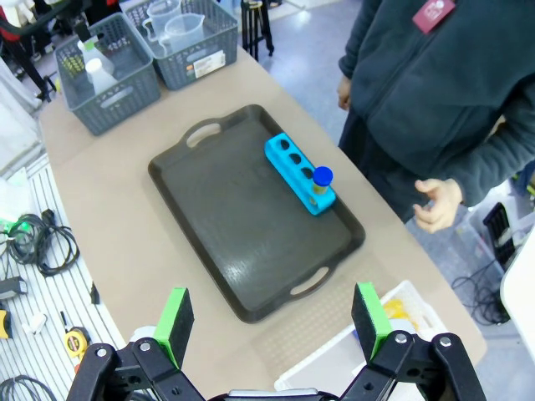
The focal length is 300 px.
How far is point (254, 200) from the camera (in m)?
0.600
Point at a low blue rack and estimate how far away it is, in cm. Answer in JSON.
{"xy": [281, 150], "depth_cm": 57.9}
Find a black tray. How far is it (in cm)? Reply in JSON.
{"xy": [252, 231], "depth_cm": 57.8}
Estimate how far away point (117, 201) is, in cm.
59.9
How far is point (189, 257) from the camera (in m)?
0.563
